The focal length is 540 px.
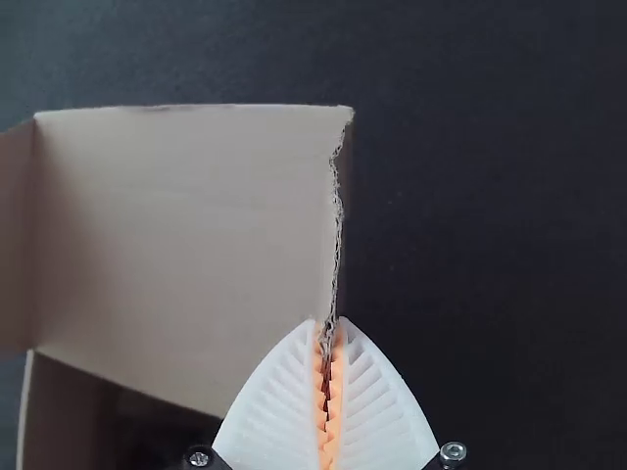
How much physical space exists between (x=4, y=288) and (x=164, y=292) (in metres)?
0.093

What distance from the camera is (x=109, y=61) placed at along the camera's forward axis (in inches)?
16.51

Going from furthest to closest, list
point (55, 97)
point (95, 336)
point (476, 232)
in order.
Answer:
point (55, 97), point (476, 232), point (95, 336)

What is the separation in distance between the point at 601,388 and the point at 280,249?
193 mm

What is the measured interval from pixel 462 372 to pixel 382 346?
48 mm

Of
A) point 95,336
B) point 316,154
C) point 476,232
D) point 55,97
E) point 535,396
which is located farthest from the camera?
point 55,97

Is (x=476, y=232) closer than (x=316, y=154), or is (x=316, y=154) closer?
(x=316, y=154)

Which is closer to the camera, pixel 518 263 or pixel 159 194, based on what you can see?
pixel 159 194

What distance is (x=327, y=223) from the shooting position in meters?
0.197

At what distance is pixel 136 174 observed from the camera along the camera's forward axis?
22.5 cm

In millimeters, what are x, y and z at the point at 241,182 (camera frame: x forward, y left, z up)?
(209, 31, 25)

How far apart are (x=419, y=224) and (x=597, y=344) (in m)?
0.127

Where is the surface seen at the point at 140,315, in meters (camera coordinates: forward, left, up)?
(0.220, 0.077, -0.030)

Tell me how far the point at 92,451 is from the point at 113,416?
0.029 metres

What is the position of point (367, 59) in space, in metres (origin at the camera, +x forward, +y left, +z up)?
(0.349, -0.032, 0.128)

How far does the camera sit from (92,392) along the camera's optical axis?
0.931 ft

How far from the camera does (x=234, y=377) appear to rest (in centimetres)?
20.3

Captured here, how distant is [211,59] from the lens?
385 millimetres

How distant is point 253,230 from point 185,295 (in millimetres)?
40

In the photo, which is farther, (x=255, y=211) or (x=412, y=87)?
(x=412, y=87)

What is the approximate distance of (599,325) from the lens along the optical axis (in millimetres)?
262

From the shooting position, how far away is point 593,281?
0.885 ft

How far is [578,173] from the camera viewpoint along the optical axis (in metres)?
0.289
